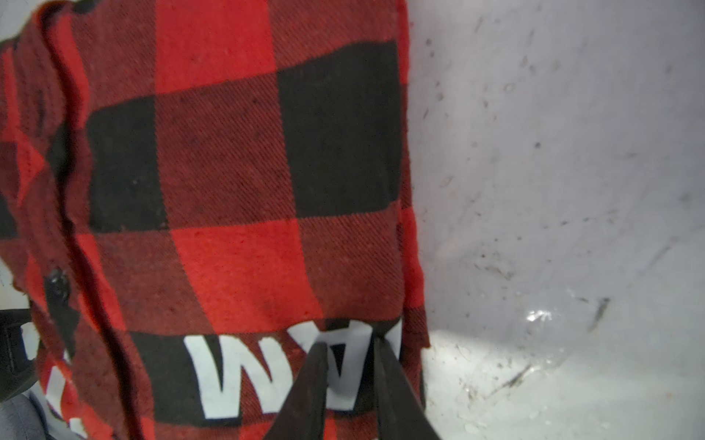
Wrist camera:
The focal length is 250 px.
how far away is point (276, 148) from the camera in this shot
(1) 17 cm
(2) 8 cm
2
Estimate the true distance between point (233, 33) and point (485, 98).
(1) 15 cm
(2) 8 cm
2
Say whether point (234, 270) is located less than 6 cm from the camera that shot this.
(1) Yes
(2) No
2
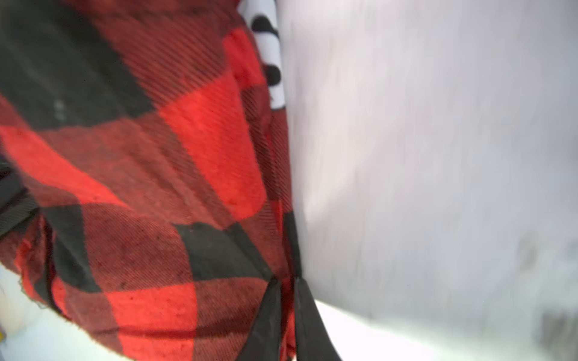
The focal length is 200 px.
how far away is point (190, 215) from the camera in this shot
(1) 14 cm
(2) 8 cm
2
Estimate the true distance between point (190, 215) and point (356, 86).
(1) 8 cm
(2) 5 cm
1
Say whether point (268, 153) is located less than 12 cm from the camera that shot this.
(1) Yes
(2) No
1
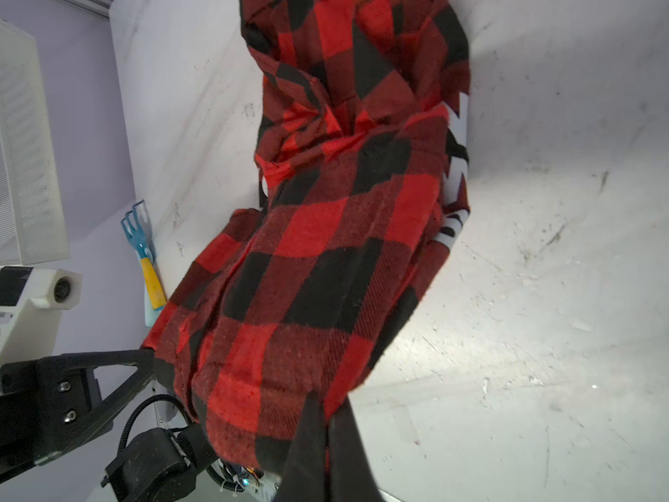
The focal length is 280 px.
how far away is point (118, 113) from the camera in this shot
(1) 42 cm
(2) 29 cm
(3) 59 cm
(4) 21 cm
3
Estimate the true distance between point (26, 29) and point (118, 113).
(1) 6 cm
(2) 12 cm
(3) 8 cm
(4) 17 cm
4
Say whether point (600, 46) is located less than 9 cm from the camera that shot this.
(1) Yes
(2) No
2
